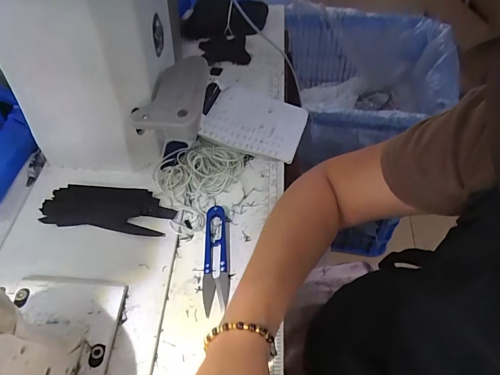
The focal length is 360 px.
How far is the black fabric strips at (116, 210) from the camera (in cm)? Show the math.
Opposite edges: (44, 201), (175, 216)
Real size ≈ 15.1 cm
Size in the image = √((175 − 44)² + (216 − 201)²) = 132 px
Depth = focal length × real size ÷ size in the image = 360 × 15.1 ÷ 132 = 41.2 cm
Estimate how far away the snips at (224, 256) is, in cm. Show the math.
Opposite edges: (209, 208), (209, 315)
Real size ≈ 11.3 cm
Size in the image = 315 − 208 = 107 px
Depth = focal length × real size ÷ size in the image = 360 × 11.3 ÷ 107 = 38.0 cm
